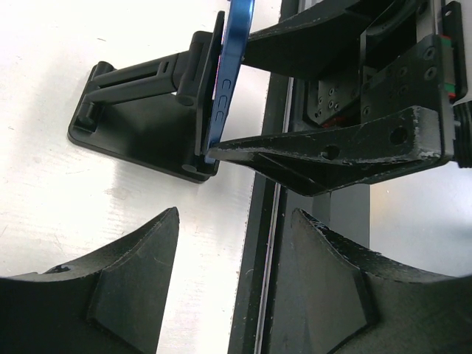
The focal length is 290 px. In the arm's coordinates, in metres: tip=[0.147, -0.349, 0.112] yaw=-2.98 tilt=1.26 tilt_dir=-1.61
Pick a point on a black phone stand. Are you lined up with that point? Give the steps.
Black phone stand: at (141, 125)
Going straight down, the gripper lands at: (169, 237)
Error right in the image ≈ -0.034 m
Error up in the image ≈ 0.087 m
Image right, in the arm's axes = (cos(yaw), sin(yaw)) = (cos(-2.98), sin(-2.98)) = (-0.987, -0.161)
Image up, in the arm's axes = (-sin(yaw), cos(yaw)) = (0.161, -0.987)
Move = error right × image right + error up × image up = -0.034 × (-0.987, -0.161) + 0.087 × (0.161, -0.987) = (0.048, -0.080) m
Target = tip + move = (0.147, -0.349) + (0.048, -0.080) = (0.195, -0.429) m
Length of the move = √(0.048² + (-0.080)²) = 0.093 m
Lined up (within 0.02 m)? 0.093 ≥ 0.02, so no
